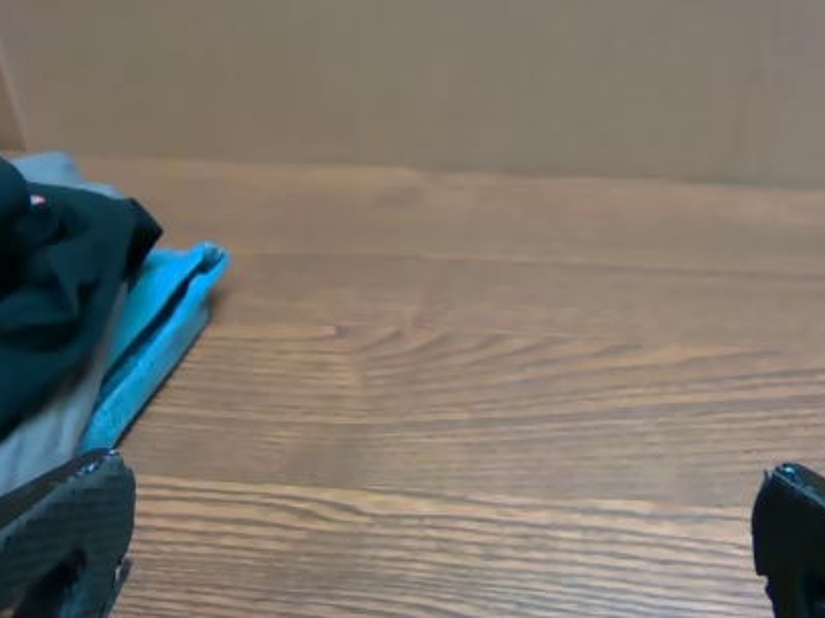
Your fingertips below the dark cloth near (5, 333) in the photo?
yes

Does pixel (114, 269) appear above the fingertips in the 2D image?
yes

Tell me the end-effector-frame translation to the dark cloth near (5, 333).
6.7 in left, 2.6 in down and 5.6 in forward

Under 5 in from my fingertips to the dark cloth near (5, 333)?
no

